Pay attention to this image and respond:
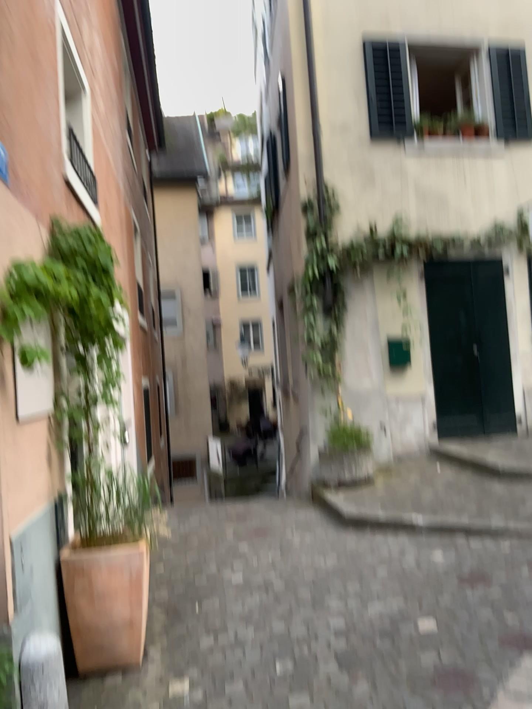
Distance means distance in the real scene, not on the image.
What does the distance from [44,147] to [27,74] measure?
0.37 m

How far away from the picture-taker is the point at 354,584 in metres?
3.62

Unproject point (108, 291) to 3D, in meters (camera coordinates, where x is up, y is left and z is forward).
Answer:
(0.35, 0.90, 3.38)

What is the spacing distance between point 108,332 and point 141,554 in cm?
122

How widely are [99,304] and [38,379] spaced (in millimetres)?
707

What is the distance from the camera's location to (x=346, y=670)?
2.66 meters

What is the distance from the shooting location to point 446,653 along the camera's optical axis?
2.69 meters

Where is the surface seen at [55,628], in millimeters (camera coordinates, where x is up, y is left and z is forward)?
(-1290, 988, 2777)

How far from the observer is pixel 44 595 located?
8.40 feet

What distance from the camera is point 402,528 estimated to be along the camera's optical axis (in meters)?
4.62

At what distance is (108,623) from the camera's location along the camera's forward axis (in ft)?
9.87

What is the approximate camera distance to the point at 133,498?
314 centimetres

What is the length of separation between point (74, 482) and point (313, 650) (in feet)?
4.87

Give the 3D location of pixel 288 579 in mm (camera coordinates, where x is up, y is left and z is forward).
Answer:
(-1479, -138, 3885)

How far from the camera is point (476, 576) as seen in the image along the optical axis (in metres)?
3.48

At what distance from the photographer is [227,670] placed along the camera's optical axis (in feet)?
9.24

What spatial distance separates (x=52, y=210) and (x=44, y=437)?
4.56 feet
